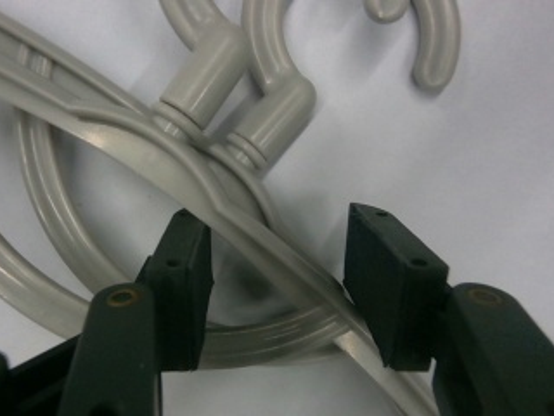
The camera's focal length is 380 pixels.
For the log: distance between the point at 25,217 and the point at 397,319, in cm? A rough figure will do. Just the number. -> 11
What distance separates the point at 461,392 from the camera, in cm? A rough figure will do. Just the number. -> 6
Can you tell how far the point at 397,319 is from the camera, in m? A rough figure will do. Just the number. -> 0.07
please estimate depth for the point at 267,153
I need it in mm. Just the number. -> 109
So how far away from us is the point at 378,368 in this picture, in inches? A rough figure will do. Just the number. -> 4
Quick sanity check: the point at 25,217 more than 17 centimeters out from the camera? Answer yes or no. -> No
